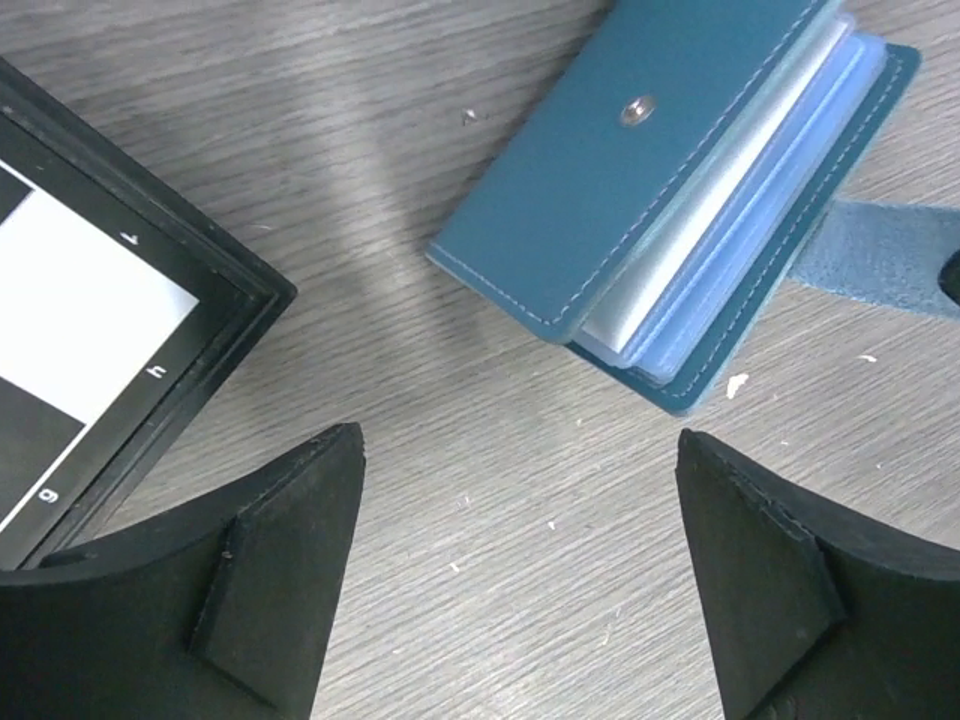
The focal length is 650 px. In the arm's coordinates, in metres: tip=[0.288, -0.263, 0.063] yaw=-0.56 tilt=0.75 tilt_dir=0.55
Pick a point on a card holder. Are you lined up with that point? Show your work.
Card holder: pixel (681, 66)
Going straight down, the gripper lands at: (456, 392)
Gap right in the image ≈ 0.043 m
Gap up in the image ≈ 0.085 m
Image right, in the arm's axes = (cos(yaw), sin(yaw)) = (cos(-0.56), sin(-0.56)) = (0.847, -0.531)
Image up, in the arm's axes = (-sin(yaw), cos(yaw)) = (0.531, 0.847)
Move = gap right × image right + gap up × image up = 0.043 × (0.847, -0.531) + 0.085 × (0.531, 0.847) = (0.082, 0.049) m
Target = tip + move = (0.288, -0.263) + (0.082, 0.049) = (0.370, -0.214) m
Length of the move = √(0.082² + 0.049²) = 0.096 m
Lined up (within 0.02 m)? 0.096 ≥ 0.02, so no
